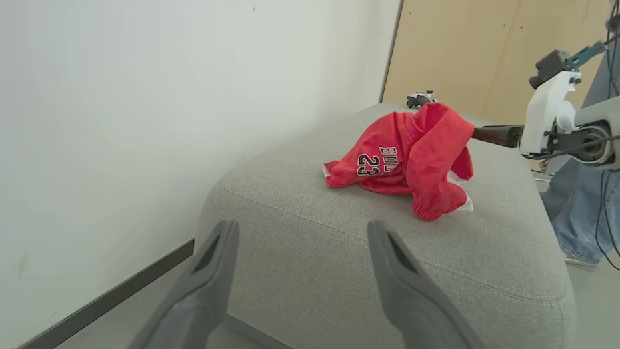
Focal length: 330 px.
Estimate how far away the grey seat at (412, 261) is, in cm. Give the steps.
Physical span ≈ 52.8 cm
Opposite edges: (214, 187), (574, 321)
Span in pixels = √((574 - 214)² + (321 - 187)²) = 384 px
Depth = focal length × physical span / span in pixels = 330 × 52.8 / 384 = 45.4 cm
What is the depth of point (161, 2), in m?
0.59
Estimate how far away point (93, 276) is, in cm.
64.2
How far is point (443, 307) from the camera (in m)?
0.07
